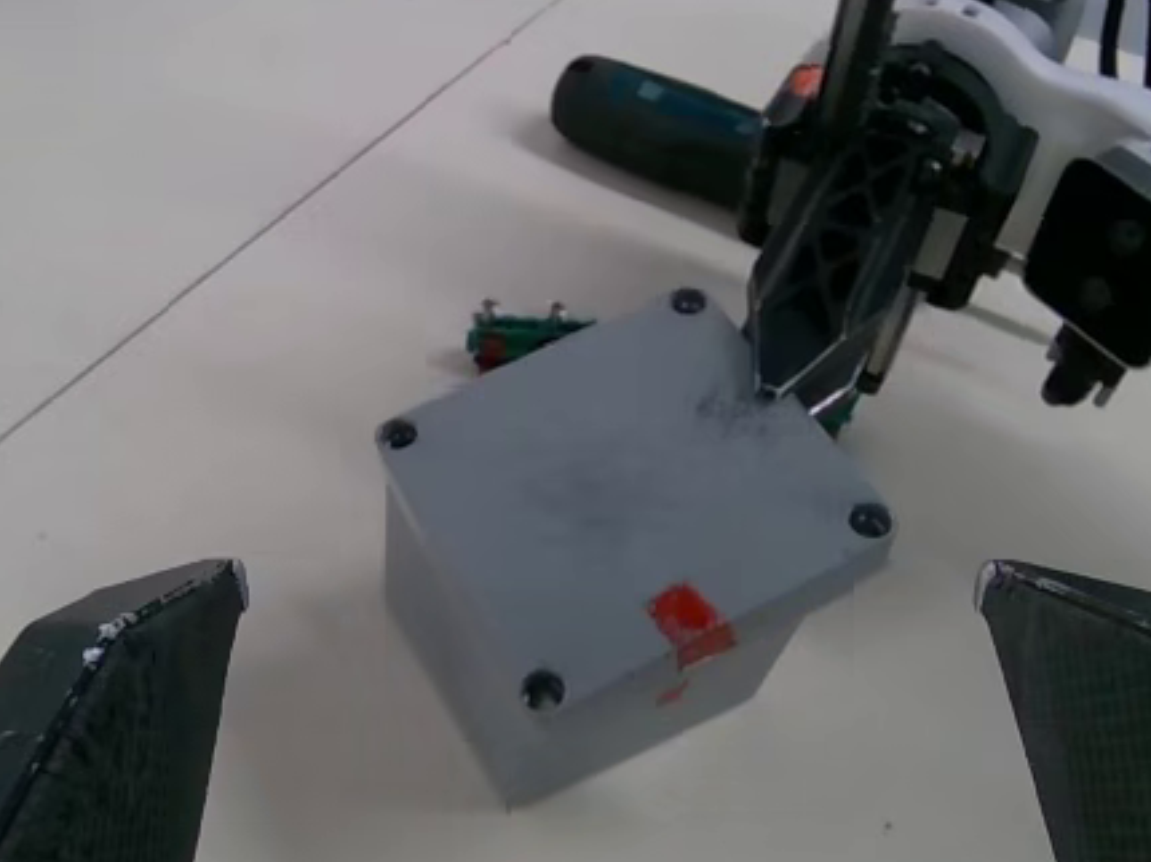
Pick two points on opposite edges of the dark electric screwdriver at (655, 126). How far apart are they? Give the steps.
Physical size ≈ 3.9 cm
Endpoints: (636, 174), (676, 77)
Size in pixels = sqrt((676 - 636)^2 + (174 - 77)^2) = 105 px
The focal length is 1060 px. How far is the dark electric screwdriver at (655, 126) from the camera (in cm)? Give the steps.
Distance from the camera = focal length * physical size / size in pixels = 1060 * 3.9 / 105 = 39.4 cm
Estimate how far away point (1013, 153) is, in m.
0.248
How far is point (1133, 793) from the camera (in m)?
0.076
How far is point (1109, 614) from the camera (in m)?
0.081
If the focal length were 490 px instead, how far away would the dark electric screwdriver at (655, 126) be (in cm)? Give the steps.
Distance from the camera = focal length * physical size / size in pixels = 490 * 3.9 / 105 = 18.2 cm
